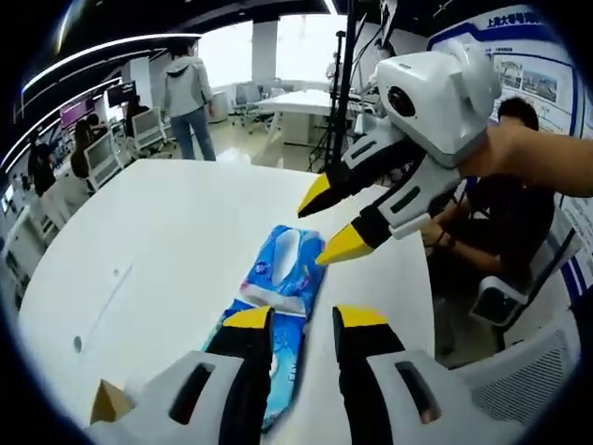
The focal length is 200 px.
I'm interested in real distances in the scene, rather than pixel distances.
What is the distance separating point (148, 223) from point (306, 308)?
0.42m

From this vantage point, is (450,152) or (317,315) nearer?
(450,152)

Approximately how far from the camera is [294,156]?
2505mm

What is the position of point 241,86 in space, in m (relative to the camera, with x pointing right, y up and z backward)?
(-1.162, 2.775, -3.279)

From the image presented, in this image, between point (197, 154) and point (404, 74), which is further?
point (197, 154)

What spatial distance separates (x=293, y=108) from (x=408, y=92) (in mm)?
1876

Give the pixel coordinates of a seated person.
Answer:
(505, 212)

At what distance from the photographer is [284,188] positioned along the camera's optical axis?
499 millimetres

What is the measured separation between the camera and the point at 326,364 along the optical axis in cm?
20.8

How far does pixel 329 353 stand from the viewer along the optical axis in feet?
0.72

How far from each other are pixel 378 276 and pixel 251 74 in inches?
201.85

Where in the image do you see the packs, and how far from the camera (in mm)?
(284, 268), 253 mm

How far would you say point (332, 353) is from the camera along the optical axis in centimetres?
21.9

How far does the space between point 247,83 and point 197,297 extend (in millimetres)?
4351

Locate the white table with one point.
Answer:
(167, 231)

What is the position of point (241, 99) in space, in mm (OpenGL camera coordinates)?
(-1155, 2503, -3411)

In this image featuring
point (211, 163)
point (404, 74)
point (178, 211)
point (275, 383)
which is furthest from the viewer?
point (211, 163)

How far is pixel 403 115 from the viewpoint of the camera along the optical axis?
0.10 m

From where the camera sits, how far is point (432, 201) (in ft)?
0.36

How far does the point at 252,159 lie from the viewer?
2.42 m
